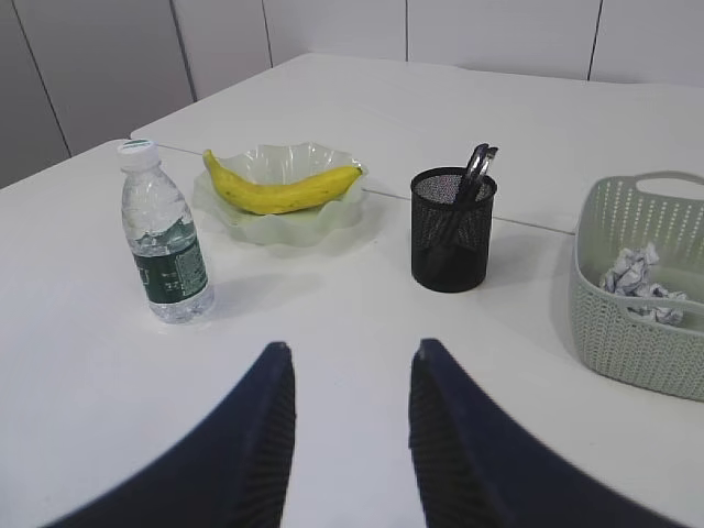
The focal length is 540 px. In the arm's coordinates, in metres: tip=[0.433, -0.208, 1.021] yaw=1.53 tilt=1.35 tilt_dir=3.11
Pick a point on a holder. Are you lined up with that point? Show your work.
Holder: pixel (451, 230)
Where the gripper would land if lowered straight down: below the image
Error right in the image ~ 0.095 m
Error up in the image ~ 0.329 m
Image right, in the arm's axes = (cos(yaw), sin(yaw)) = (cos(1.53), sin(1.53)) = (0.041, 0.999)
Image up, in the arm's axes = (-sin(yaw), cos(yaw)) = (-0.999, 0.041)
Move = error right * image right + error up * image up = 0.095 * (0.041, 0.999) + 0.329 * (-0.999, 0.041) = (-0.325, 0.108) m
New position = tip + move = (0.433, -0.208) + (-0.325, 0.108) = (0.108, -0.100) m
Distance to move = sqrt((-0.325)**2 + 0.108**2) = 0.342 m
Lined up (within 0.02 m)? 0.342 >= 0.02, so no
